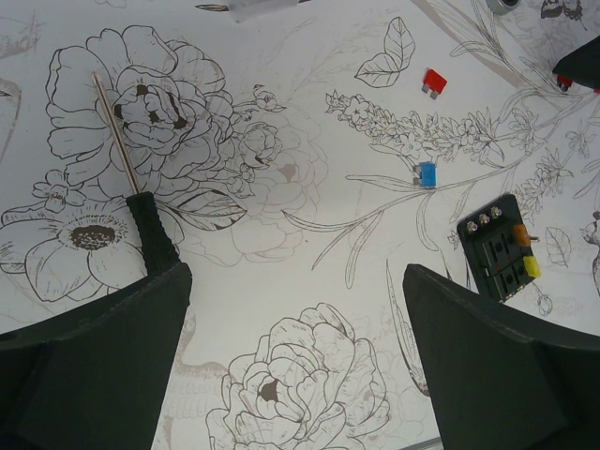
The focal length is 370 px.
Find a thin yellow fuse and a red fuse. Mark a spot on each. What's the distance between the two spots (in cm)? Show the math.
Thin yellow fuse: at (532, 267), depth ≈ 31.1 cm
Red fuse: at (434, 82), depth ≈ 29.8 cm
Difference in the image plane ≈ 17.7 cm
Depth difference = 31.1 - 29.8 = 1.3 cm
Total distance = sqrt(difference in the image plane^2 + depth difference^2) = sqrt(17.7^2 + 1.3^2) = 17.7 cm
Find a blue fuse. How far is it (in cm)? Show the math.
Location: (426, 169)
Edges: (425, 162), (425, 187)
Size in pixels = 187 - 162 = 25 px
Physical size ≈ 2.0 cm
Depth = focal length * physical size / size in pixels = 370 * 2.0 / 25 = 29.6 cm
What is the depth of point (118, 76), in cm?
21.7
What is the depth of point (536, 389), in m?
0.066
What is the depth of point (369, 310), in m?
0.284
